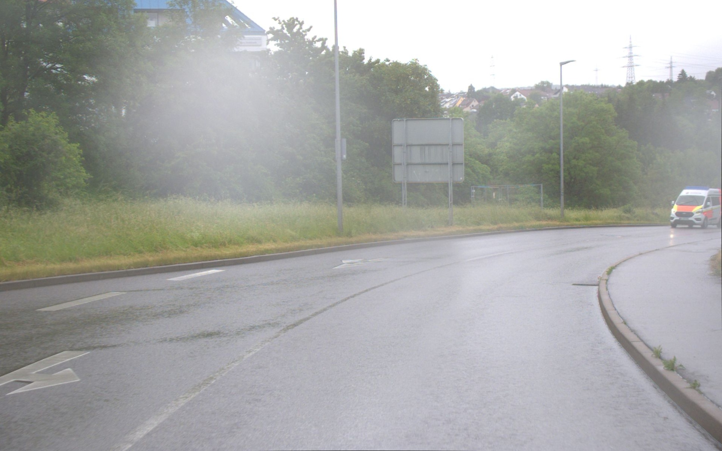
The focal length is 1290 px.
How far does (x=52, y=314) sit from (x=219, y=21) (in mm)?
49377

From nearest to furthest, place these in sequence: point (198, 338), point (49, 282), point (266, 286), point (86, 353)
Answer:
1. point (86, 353)
2. point (198, 338)
3. point (49, 282)
4. point (266, 286)

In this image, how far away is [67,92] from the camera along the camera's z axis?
50143 mm

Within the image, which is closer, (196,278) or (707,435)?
(707,435)

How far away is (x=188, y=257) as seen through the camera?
25.3 meters

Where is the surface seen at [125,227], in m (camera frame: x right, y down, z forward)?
(-4.90, 0.15, 27.07)

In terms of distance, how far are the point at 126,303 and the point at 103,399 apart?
26.6ft

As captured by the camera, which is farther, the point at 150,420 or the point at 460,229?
the point at 460,229

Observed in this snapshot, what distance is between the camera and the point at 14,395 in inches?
389

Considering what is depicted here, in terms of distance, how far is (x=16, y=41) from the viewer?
2072 inches

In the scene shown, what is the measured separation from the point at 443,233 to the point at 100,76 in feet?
48.9

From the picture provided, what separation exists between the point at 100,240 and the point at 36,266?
142 inches

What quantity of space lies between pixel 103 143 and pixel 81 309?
33955 mm

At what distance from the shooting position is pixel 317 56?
73.6 m

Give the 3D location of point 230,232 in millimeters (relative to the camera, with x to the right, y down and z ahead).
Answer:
(-3056, 269, 30691)

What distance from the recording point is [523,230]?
54436 mm

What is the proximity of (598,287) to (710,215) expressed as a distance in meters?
51.1

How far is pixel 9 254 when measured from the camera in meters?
21.3

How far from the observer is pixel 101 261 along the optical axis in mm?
23504

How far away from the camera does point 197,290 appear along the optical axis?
2029 cm

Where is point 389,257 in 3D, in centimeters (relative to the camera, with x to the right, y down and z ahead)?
(77, 90, 3181)

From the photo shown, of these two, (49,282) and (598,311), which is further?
(49,282)

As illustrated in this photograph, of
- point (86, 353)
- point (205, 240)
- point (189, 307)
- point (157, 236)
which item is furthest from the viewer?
point (205, 240)
